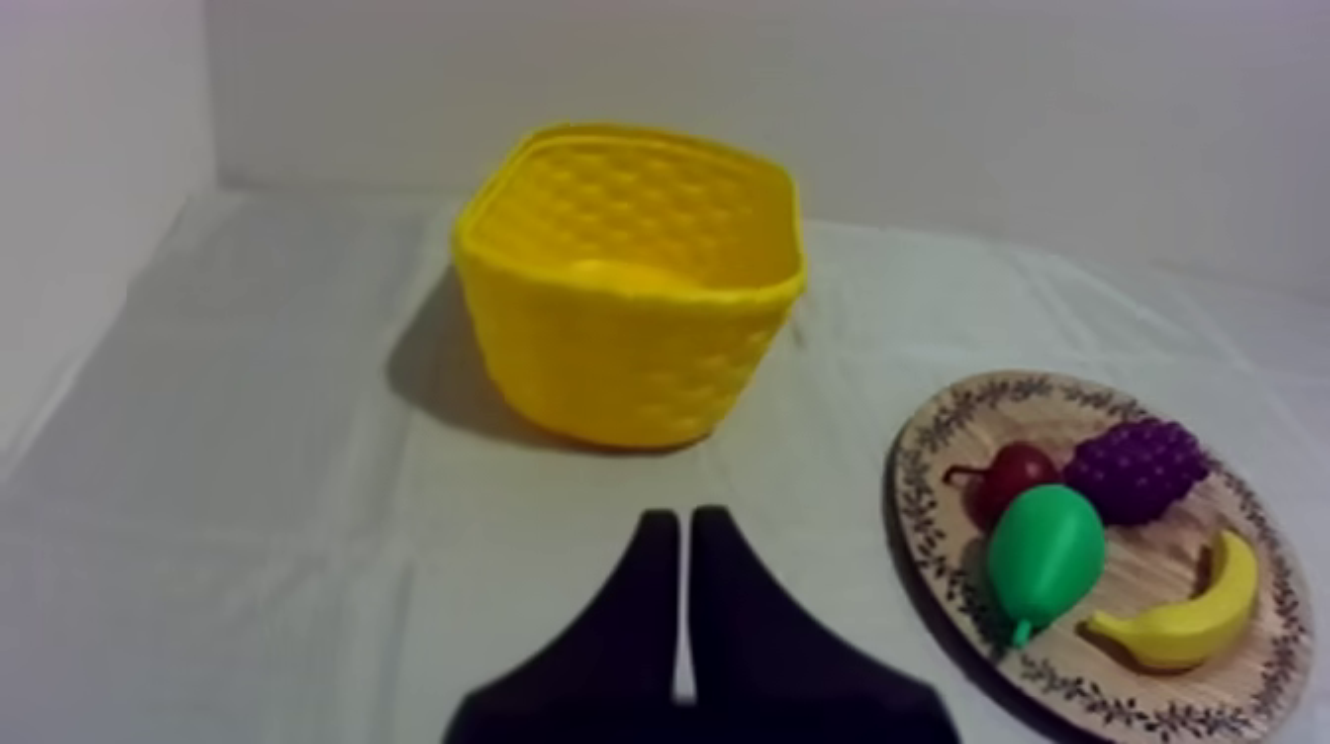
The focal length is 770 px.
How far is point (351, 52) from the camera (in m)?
0.595
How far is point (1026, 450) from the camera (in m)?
0.418
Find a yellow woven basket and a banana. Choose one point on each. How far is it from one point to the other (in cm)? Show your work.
Yellow woven basket: pixel (630, 256), depth: about 59.5 cm
Banana: pixel (1184, 632), depth: about 32.4 cm
Gap across the image: about 38.4 cm
Depth gap = 59.5 - 32.4 = 27.1 cm
Straight-line distance = sqrt(gap across the image^2 + depth gap^2) = sqrt(38.4^2 + 27.1^2) = 47.0 cm
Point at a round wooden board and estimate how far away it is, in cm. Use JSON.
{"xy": [1226, 701], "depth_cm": 31.4}
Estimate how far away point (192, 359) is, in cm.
45.0
